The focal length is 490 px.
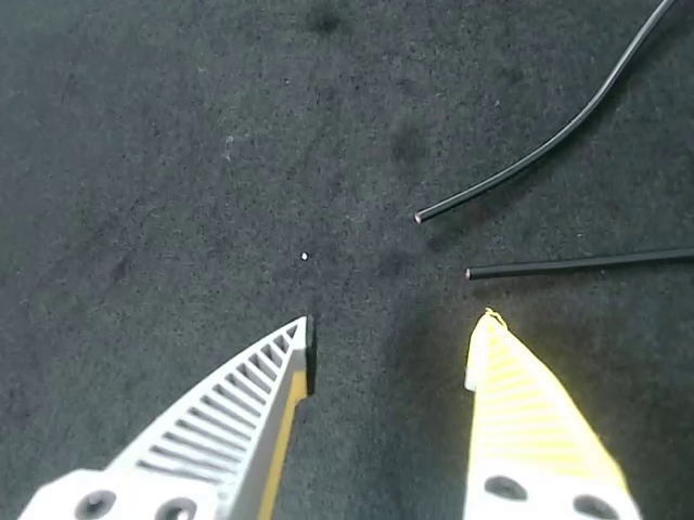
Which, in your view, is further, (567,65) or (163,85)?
(163,85)

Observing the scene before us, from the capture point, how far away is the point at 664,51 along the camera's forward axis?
154 mm

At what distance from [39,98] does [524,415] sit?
0.754 feet

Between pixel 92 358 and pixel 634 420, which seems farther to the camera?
pixel 92 358

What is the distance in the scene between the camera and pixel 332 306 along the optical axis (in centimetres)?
16.0

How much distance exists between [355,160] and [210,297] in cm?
6.9

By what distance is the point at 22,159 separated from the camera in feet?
0.691

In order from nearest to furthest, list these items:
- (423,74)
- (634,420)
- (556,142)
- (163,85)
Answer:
(634,420) < (556,142) < (423,74) < (163,85)

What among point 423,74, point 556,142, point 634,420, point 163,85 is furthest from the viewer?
point 163,85

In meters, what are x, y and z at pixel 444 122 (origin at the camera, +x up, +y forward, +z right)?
(0.044, 0.166, 0.037)

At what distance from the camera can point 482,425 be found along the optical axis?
0.303 feet

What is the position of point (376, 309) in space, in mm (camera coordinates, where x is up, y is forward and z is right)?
(-17, 156, 13)

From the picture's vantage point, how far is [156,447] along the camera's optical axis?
87 millimetres

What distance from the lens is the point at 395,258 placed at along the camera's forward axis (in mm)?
159

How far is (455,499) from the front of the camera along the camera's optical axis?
137 millimetres

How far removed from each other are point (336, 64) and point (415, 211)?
66 mm

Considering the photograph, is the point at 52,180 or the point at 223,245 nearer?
the point at 223,245

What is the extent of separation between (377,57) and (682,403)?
0.469 ft

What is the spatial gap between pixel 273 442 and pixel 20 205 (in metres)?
0.170

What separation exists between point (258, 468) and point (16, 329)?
0.148 m

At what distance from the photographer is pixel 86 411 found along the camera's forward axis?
0.567 feet

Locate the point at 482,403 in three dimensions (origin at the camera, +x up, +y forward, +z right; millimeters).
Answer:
(-29, 98, 29)

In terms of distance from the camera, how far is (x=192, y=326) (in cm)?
17.1
